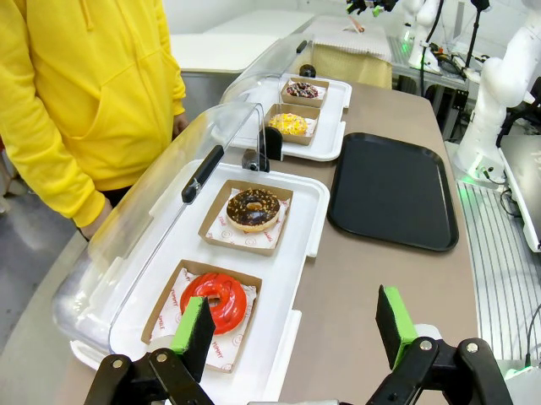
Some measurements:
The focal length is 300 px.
Q1. is point <219, 250> closer than 40 cm to the camera
(yes/no)
A1. no

Q2. What's the depth of the black tray seen at <391, 190> in this frame?
A2. That's 61.5 cm.

Q3. How much distance separates the camera from point <275, 16>?
A3. The depth is 199.0 cm.

Q4. What's the difference between how far point <117, 116> is and how far point <104, 313> is from the camera?
A4. I'd say 27.5 cm.

